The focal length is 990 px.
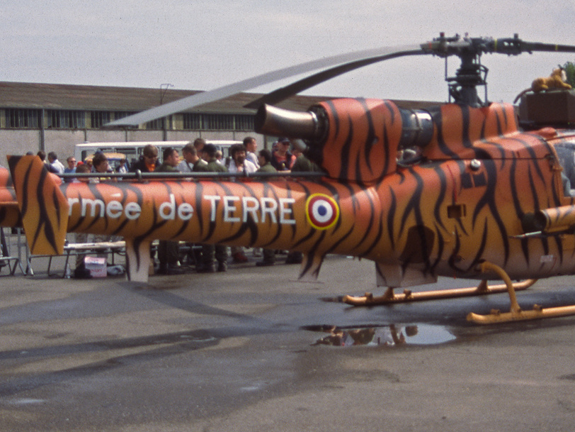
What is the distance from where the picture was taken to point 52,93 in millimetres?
62016

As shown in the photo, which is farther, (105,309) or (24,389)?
(105,309)

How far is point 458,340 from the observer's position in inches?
401

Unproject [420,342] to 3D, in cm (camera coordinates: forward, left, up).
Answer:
(1008, -135, -127)

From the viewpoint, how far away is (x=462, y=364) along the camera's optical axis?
9029 millimetres

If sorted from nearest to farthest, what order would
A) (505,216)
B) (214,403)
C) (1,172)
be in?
(214,403) < (1,172) < (505,216)

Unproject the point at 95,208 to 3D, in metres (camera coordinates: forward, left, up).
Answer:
(9.19, 1.80, 0.07)

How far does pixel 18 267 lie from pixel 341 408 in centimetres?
1266

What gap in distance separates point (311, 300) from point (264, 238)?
3.31 metres

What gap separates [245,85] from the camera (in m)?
8.67

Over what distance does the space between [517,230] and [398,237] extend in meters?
1.45

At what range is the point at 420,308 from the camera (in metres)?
12.2

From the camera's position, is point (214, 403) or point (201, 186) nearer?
point (214, 403)

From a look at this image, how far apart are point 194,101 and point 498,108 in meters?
4.49

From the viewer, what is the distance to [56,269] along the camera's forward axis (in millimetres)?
18067

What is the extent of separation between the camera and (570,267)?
11517 millimetres

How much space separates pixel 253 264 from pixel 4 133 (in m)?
34.4

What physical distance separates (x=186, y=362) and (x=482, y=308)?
173 inches

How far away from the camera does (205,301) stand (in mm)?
13385

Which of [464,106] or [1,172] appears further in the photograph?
[464,106]

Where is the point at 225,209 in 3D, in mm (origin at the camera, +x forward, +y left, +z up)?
(9764, 613, 63)

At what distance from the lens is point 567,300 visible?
1253cm

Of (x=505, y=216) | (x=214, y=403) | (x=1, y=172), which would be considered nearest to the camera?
(x=214, y=403)
